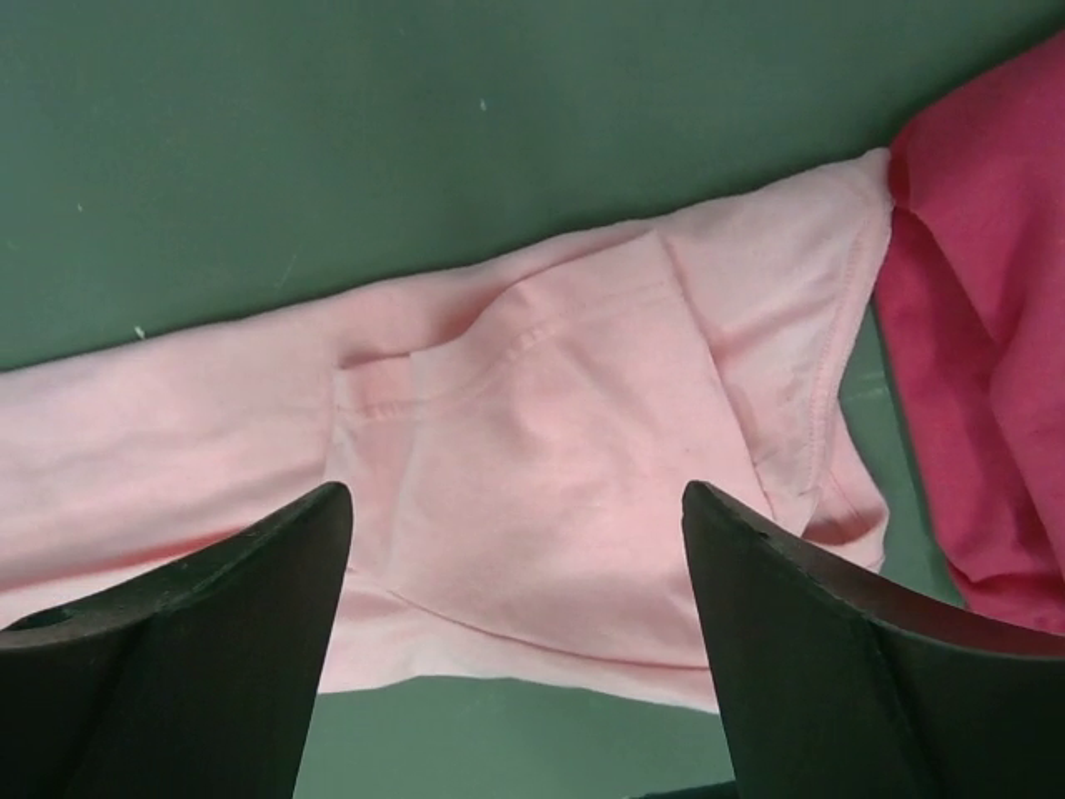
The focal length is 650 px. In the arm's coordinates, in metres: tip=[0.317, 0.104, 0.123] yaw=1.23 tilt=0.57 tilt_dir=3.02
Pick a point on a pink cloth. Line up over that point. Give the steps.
Pink cloth: at (520, 408)
Going straight down, the gripper lands at: (554, 378)
Error right in the image ≈ -0.012 m
Error up in the image ≈ -0.013 m
Image right, in the arm's axes = (cos(yaw), sin(yaw)) = (cos(1.23), sin(1.23)) = (0.334, 0.942)
Image up, in the arm's axes = (-sin(yaw), cos(yaw)) = (-0.942, 0.334)
Move = error right × image right + error up × image up = -0.012 × (0.334, 0.942) + (-0.013) × (-0.942, 0.334) = (0.008, -0.016) m
Goal = tip + move = (0.317, 0.104) + (0.008, -0.016) = (0.325, 0.088) m
Length of the move = √(0.008² + (-0.016)²) = 0.018 m
Lined up already (within 0.02 m)? 0.018 < 0.02, so yes
